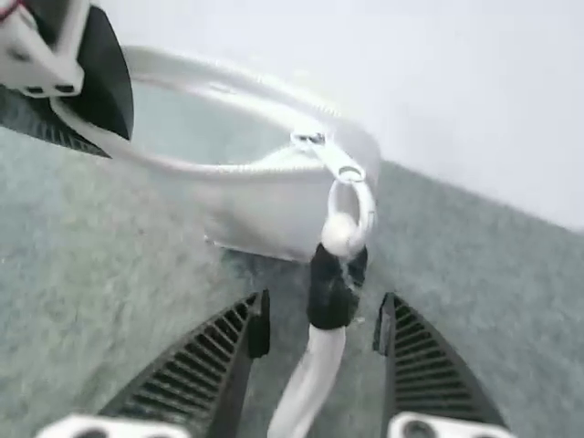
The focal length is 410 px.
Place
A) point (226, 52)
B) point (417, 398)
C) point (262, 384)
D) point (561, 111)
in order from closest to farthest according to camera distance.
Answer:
point (417, 398) < point (262, 384) < point (561, 111) < point (226, 52)

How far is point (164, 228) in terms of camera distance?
341 millimetres

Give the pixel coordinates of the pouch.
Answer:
[256,214]

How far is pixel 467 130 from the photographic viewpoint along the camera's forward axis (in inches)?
15.70

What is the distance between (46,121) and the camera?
161 mm

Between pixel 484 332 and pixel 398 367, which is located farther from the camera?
pixel 484 332

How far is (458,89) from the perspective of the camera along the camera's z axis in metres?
0.39

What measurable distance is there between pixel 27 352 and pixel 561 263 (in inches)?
15.69

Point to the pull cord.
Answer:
(328, 292)

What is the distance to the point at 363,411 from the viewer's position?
0.23 meters

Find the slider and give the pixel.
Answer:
(346,170)

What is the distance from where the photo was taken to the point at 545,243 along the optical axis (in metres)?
0.37

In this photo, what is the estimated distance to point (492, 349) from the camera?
27.6 centimetres

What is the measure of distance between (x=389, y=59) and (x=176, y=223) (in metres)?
0.26

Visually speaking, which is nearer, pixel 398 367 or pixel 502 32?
pixel 398 367

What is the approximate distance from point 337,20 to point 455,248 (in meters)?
0.26

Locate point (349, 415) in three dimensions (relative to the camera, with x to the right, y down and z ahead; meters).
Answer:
(0.027, 0.109, 0.229)

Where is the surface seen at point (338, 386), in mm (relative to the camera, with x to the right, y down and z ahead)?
(22, 97, 240)

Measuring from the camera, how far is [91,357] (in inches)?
9.78

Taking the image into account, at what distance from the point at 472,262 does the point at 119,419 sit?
1.051 ft
